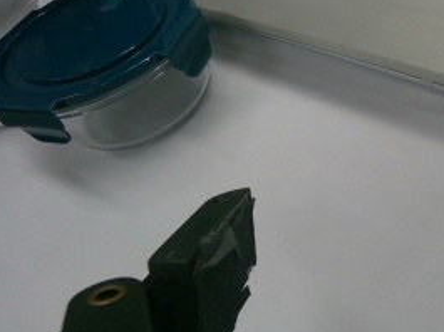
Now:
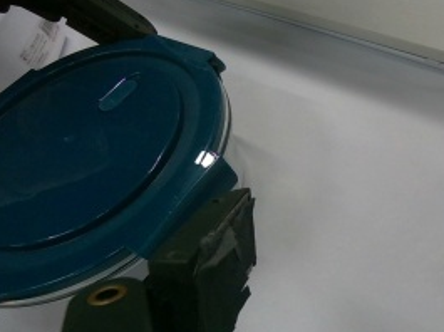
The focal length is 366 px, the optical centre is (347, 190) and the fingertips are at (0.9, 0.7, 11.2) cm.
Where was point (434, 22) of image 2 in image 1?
[426, 44]
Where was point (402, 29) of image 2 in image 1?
[396, 50]
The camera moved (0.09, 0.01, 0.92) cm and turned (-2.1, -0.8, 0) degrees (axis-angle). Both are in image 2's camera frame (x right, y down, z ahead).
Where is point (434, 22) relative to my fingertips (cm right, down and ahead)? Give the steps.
In image 1: (426, 44)
Lens distortion: small
Corrected for the turn = (426, 44) rotated by (2.1, 0.8, 0) degrees = (433, 28)
Disparity in y = 28 - 22 = 6 px, too small to triangulate
Depth ≈ 26.2 cm
Right of the camera = (x - centre x) · depth / focal length = (434 - 347) · 26.2 / 366 = 6.2 cm
Down from the camera = (y - centre y) · depth / focal length = (22 - 190) · 26.2 / 366 = -12.0 cm
From the fingertips = (right, down, depth) - fingertips = (6.2, -12.0, 26.2) - (0.9, 0.7, 11.2) = (5.3, -12.7, 15.0) cm
If I closed now, would that point be between the fingertips? no
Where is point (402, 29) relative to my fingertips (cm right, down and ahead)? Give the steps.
In image 1: (396, 50)
Lens distortion: small
Corrected for the turn = (396, 50) rotated by (2.1, 0.8, 0) degrees = (402, 34)
Disparity in y = 34 - 29 = 5 px, too small to triangulate
Depth ≈ 26.3 cm
Right of the camera = (x - centre x) · depth / focal length = (402 - 347) · 26.3 / 366 = 4.0 cm
Down from the camera = (y - centre y) · depth / focal length = (29 - 190) · 26.3 / 366 = -11.6 cm
From the fingertips = (right, down, depth) - fingertips = (4.0, -11.6, 26.3) - (0.9, 0.7, 11.2) = (3.1, -12.3, 15.1) cm
If I closed now, would that point be between the fingertips? no
